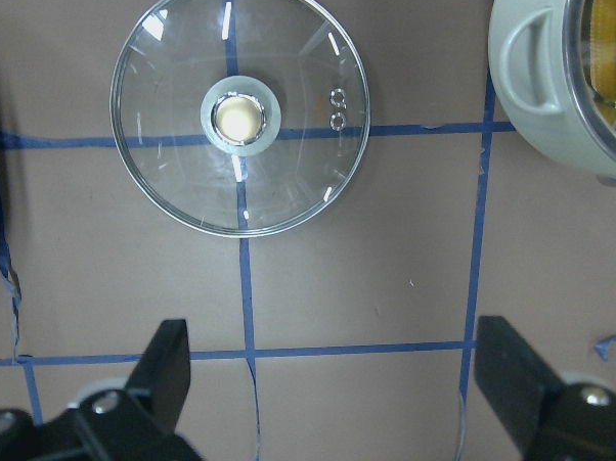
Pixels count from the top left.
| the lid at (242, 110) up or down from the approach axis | Up. |
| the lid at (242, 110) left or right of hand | Left. |
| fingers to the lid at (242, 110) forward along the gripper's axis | 23.7 cm. |
